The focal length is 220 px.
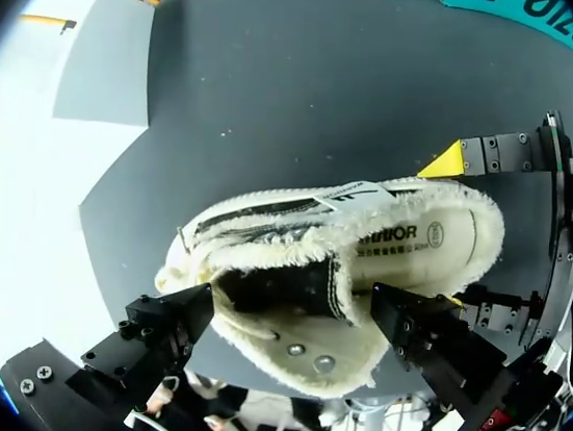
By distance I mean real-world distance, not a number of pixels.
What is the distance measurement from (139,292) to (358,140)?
0.375 m

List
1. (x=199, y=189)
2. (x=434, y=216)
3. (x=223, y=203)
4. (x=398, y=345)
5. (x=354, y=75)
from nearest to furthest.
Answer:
1. (x=398, y=345)
2. (x=434, y=216)
3. (x=354, y=75)
4. (x=223, y=203)
5. (x=199, y=189)

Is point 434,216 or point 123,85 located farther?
point 123,85

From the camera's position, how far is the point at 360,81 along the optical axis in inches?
5.64

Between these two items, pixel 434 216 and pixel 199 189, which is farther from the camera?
pixel 199 189

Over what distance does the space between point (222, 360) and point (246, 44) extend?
1.249 ft

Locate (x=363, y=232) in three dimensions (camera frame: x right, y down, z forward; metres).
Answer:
(0.028, 0.006, 0.076)

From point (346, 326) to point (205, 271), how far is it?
8.6 cm

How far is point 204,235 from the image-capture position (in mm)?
141

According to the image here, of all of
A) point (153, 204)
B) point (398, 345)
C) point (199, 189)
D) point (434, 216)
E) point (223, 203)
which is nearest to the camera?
point (398, 345)

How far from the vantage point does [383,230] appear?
0.135 meters

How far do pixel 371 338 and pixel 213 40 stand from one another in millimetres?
305

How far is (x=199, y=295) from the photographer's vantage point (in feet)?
0.298

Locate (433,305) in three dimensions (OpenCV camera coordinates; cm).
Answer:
(5.8, 3.6, 6.8)

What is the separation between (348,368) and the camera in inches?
3.40

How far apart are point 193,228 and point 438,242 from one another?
176mm

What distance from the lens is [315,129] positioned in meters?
0.162

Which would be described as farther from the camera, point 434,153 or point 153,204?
point 153,204

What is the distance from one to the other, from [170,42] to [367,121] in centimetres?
28.7

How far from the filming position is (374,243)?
138 millimetres

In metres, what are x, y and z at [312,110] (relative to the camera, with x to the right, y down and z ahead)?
(0.020, -0.083, 0.160)

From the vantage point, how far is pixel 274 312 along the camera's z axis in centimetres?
13.2

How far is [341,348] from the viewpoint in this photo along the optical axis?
10.0 centimetres
